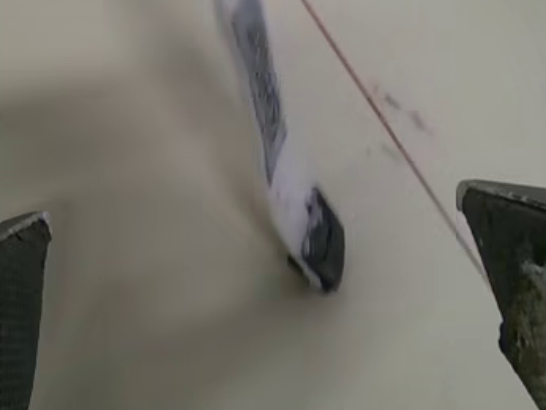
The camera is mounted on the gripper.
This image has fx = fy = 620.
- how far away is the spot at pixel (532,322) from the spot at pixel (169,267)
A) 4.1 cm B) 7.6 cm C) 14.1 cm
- B
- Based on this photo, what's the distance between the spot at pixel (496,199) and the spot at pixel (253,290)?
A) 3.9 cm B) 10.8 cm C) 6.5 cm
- C
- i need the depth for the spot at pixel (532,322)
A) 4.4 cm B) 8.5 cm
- B
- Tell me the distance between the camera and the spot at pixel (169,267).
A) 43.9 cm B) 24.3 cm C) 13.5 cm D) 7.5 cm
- C
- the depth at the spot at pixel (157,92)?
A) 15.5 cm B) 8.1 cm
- A
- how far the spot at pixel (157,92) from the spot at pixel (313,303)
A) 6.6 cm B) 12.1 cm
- A
